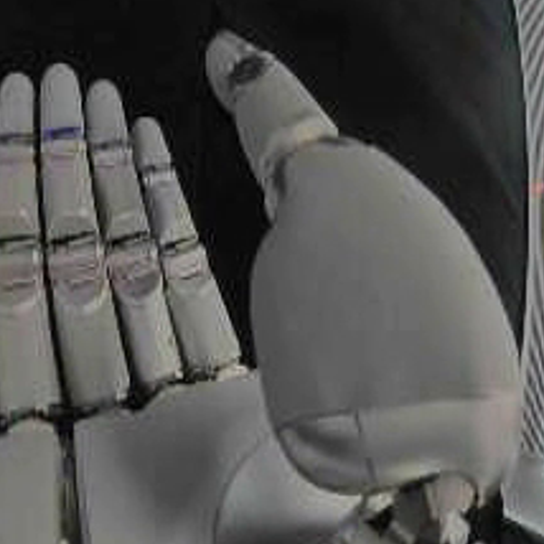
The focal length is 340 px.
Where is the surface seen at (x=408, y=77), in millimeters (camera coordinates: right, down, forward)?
(291, -312, 634)

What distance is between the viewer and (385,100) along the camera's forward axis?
0.613 m

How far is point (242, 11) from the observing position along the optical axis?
473 millimetres

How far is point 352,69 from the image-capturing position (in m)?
0.573

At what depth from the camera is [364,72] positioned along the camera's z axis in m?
0.585

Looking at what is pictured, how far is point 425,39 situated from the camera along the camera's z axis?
651mm

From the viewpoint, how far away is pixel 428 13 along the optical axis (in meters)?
0.650

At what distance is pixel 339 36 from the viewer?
55.4 cm

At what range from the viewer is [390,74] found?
612mm

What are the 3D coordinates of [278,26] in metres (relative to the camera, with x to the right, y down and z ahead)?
(0.014, -0.321, 0.503)

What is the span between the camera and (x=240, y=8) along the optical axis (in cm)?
47.2
